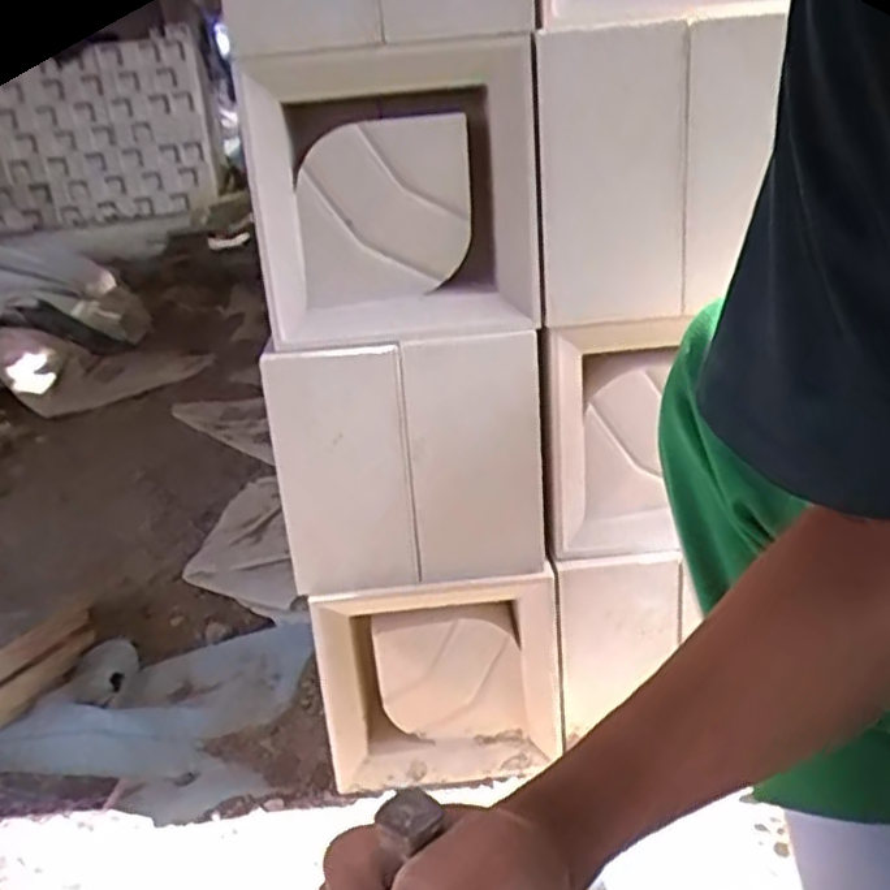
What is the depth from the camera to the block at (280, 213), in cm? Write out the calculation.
Opposite edges: (389, 47), (389, 341)
Actual span parallel to the image plane ~ 22.5 cm
Span in pixels = 341 - 47 = 294 px
Focal length ~ 860 px
Depth = focal length * actual span / span in pixels = 860 * 22.5 / 294 = 65.8 cm
